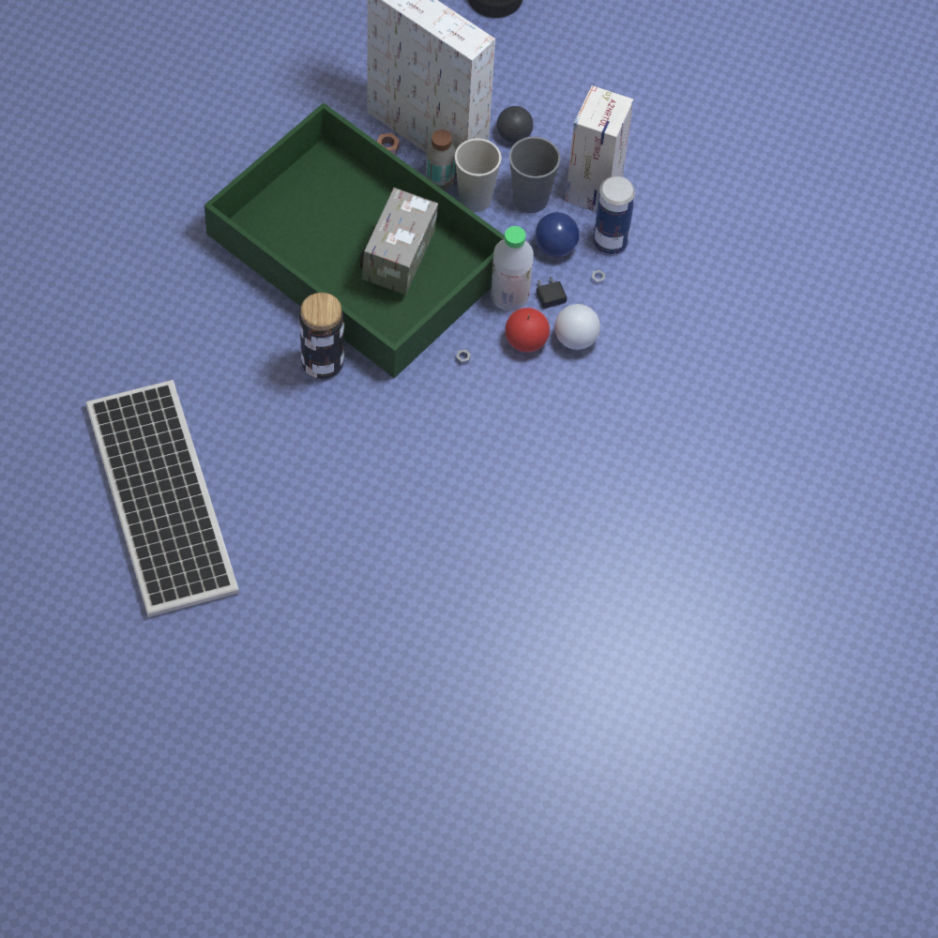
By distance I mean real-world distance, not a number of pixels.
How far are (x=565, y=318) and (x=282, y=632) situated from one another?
2.068 ft

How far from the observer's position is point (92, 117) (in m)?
4.021

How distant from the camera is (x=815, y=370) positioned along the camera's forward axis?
383.3 centimetres

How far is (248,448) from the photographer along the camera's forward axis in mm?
3733

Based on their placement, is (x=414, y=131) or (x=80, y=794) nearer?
(x=80, y=794)

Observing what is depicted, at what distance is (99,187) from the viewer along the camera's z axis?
3.955 m

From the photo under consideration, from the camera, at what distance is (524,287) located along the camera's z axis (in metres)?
3.826

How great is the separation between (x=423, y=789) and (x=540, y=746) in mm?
171

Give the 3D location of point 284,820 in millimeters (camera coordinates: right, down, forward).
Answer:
(-244, 466, 3450)

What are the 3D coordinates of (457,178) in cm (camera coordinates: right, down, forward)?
(-1.8, -43.7, 391.6)

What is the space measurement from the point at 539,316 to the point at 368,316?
0.847 feet

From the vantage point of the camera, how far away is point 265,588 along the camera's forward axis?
362.2 cm

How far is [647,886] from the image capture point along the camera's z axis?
3.420 m

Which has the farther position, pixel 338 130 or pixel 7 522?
pixel 338 130

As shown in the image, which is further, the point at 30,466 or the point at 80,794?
the point at 30,466

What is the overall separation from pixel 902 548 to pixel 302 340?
90.4 centimetres

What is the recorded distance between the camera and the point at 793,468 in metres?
3.748
